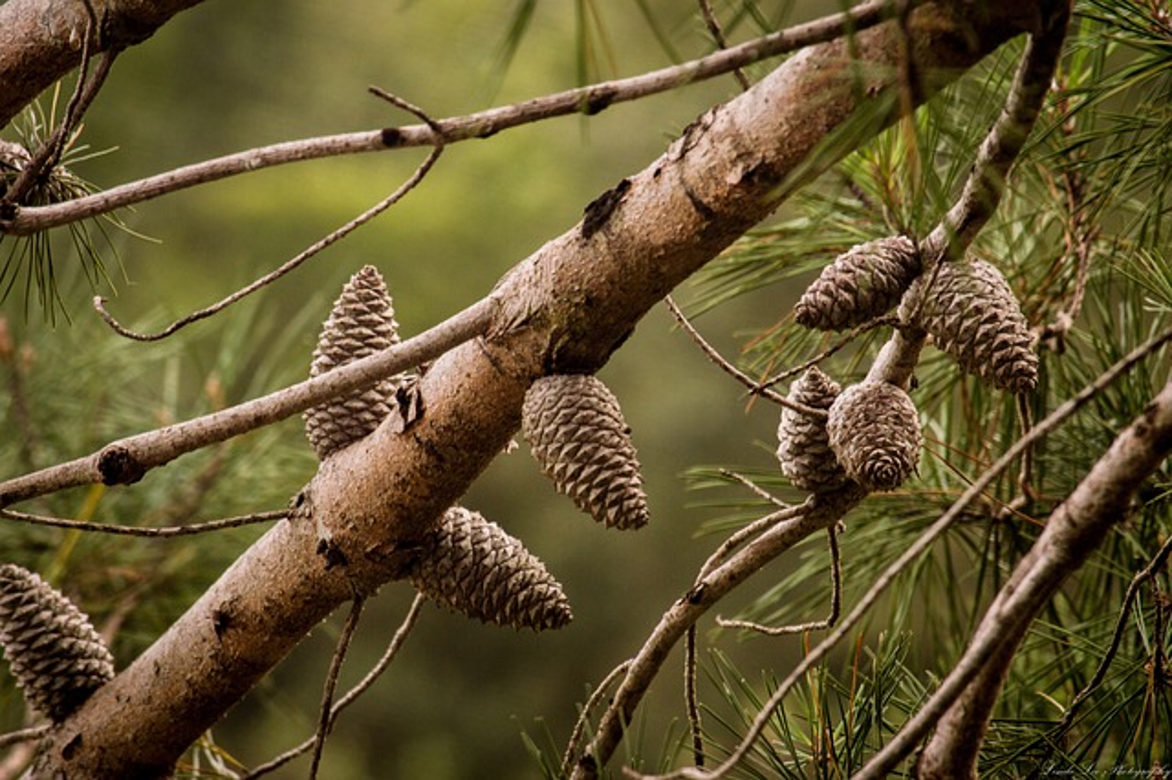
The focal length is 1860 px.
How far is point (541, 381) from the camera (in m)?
0.775
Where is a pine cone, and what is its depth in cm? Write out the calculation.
Location: (350, 345)
Edge pixels: (336, 451), (372, 266)
Apparent size = sqrt((372 - 336)^2 + (451 - 266)^2) = 188 px
Actual size: about 8.7 cm
Distance from the camera = focal length * actual size / apparent size = 1860 * 8.7 / 188 = 86.1 cm
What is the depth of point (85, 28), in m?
0.820
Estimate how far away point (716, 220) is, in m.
0.736
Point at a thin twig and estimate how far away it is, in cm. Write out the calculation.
Location: (299, 257)
Edge pixels: (127, 337), (442, 147)
Apparent size = sqrt((442 - 127)^2 + (337 - 147)^2) = 368 px
Actual size: about 14.6 cm
Distance from the camera = focal length * actual size / apparent size = 1860 * 14.6 / 368 = 73.8 cm
